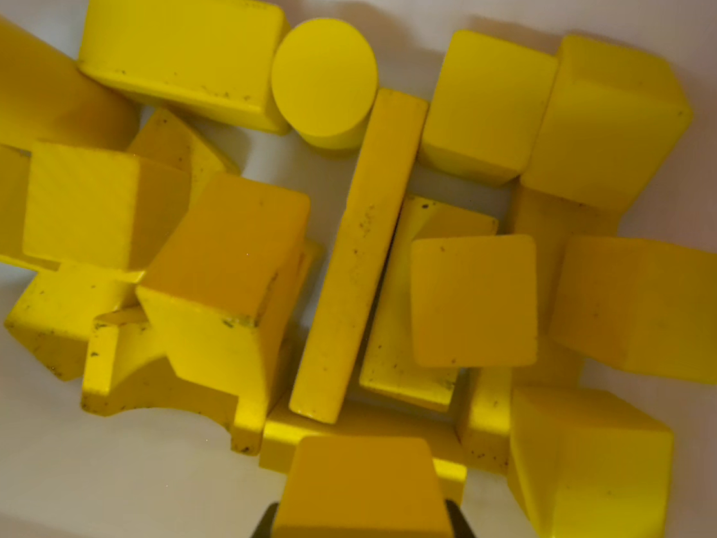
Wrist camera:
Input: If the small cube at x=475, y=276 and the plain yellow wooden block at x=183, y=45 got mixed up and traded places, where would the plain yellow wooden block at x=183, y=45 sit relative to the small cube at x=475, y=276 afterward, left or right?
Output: right
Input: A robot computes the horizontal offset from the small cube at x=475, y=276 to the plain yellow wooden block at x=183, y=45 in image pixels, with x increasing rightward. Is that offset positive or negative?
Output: negative
